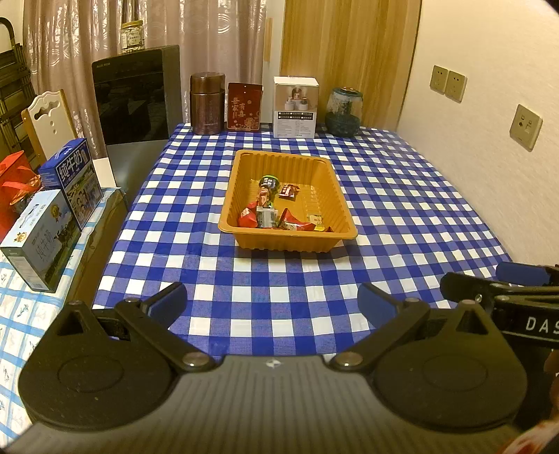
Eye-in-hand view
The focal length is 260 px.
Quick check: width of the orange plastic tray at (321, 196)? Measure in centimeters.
Looks like 21.5 centimeters.

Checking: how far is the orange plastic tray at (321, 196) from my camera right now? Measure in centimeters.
Depth: 55.7 centimeters.

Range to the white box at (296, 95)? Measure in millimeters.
I'd say 721 millimeters.

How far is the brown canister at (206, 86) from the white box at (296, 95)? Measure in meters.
Around 0.275 meters.

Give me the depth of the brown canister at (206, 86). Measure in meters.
About 0.702 meters.

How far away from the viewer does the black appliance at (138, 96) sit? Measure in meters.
Roughly 0.834 meters.

